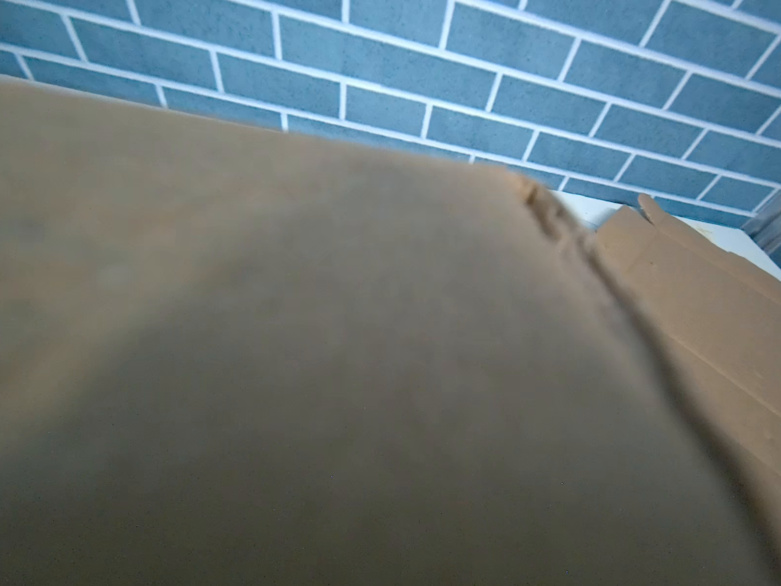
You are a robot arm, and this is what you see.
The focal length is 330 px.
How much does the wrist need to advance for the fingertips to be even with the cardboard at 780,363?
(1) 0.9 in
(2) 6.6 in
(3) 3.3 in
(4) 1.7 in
2
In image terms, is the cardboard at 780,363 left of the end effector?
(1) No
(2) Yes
1
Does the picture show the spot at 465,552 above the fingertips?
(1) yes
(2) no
2
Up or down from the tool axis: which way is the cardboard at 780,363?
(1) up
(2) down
2
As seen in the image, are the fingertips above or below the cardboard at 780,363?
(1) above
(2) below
2
